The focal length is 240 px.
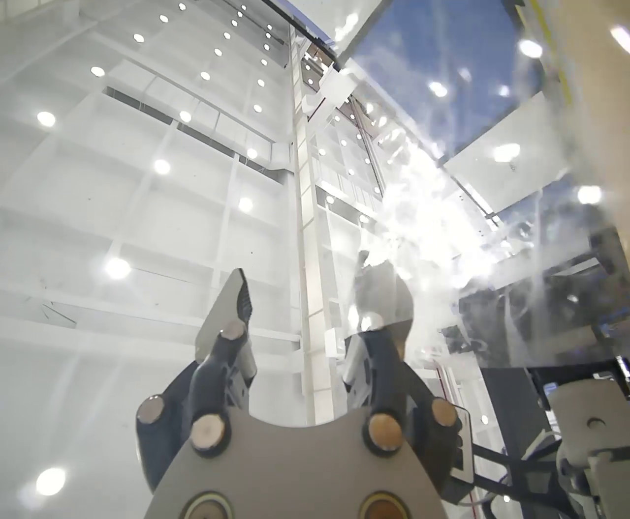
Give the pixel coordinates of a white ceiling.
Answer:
(147, 147)

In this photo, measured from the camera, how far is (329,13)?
4.782 feet

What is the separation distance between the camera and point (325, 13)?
1459 mm
